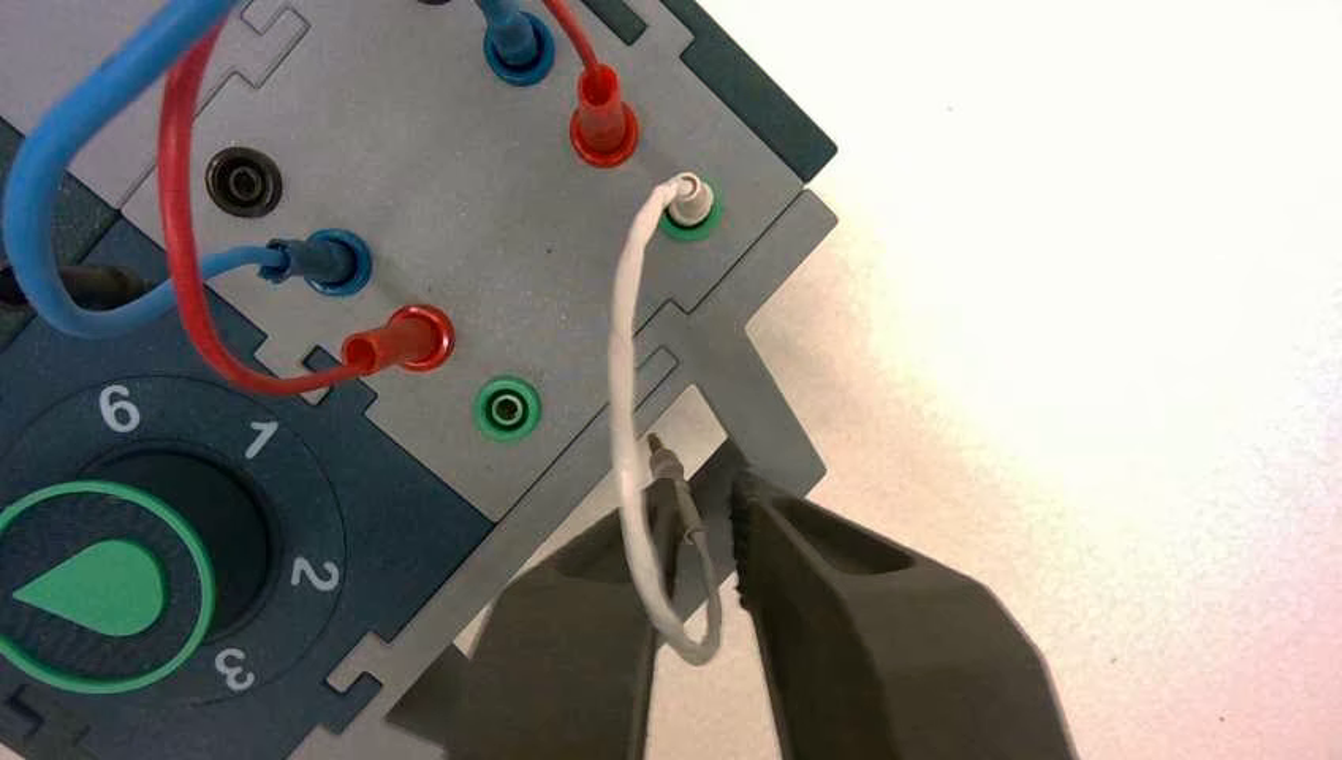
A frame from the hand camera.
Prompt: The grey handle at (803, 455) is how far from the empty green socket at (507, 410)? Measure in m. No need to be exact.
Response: 0.07 meters

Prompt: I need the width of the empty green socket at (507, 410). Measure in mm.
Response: Just about 14 millimeters.

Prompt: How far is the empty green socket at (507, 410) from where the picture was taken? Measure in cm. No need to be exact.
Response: 15 centimeters from the camera.

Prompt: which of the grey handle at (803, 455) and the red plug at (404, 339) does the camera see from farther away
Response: The grey handle is farther.

